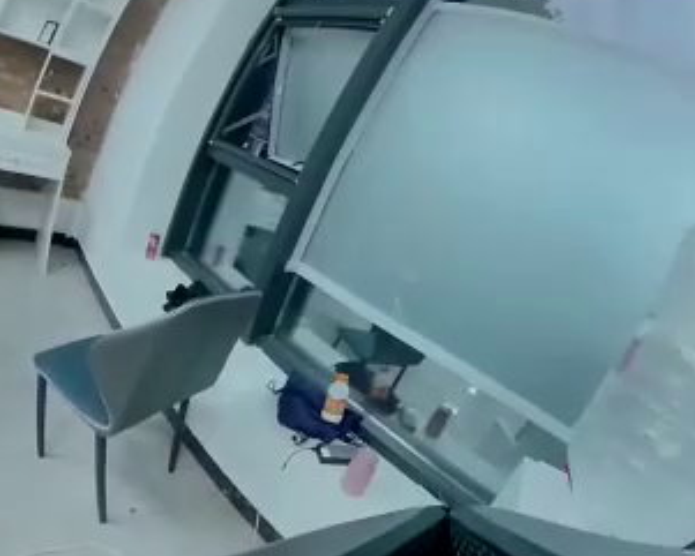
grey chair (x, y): (146, 365)
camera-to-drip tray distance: not in view
